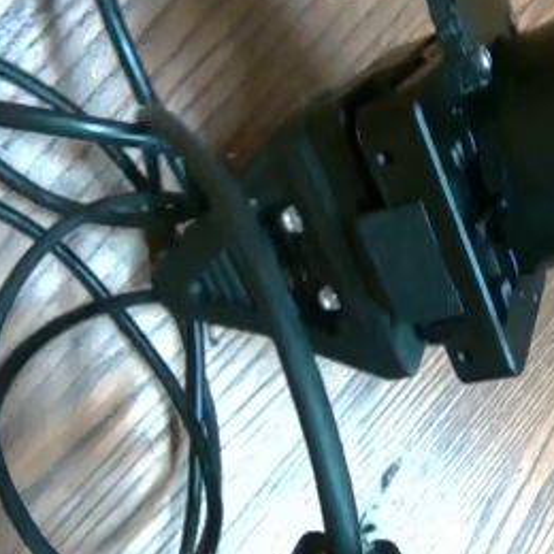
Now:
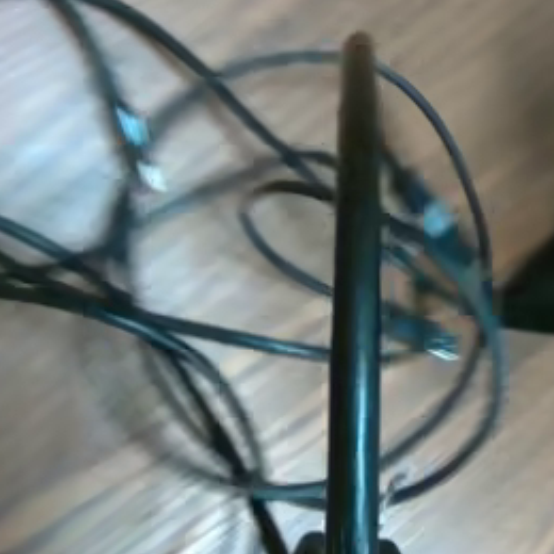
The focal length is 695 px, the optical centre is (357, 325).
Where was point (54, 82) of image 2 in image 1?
out of view
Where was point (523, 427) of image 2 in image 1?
hidden
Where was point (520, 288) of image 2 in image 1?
moved
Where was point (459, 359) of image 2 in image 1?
hidden
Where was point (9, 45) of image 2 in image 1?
out of view
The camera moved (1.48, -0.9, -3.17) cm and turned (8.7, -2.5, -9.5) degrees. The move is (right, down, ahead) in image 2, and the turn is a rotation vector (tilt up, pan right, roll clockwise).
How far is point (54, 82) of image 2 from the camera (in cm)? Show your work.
Same point in image 1: out of view, so can't triangulate
Estimated depth: about 24.7 cm
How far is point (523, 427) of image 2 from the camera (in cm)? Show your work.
Same point in image 1: hidden, so can't triangulate
Estimated depth: about 33.8 cm
